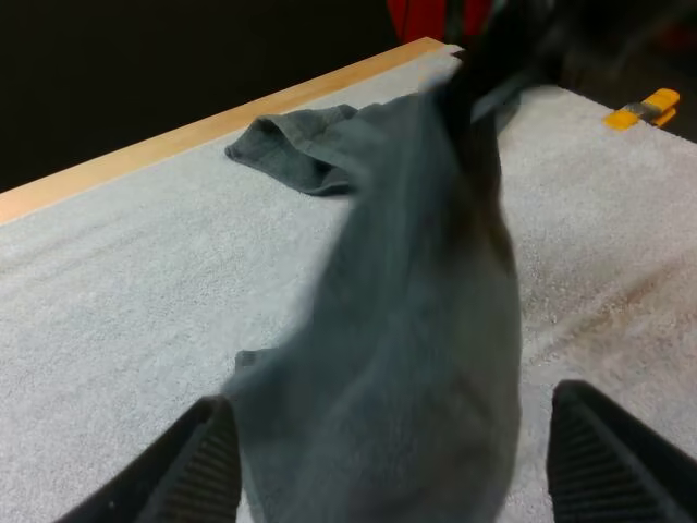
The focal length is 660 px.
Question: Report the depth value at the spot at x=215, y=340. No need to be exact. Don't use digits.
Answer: Fifty centimetres

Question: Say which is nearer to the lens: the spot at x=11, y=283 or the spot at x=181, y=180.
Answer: The spot at x=11, y=283

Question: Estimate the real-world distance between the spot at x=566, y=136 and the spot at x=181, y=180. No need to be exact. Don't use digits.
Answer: Forty-one centimetres

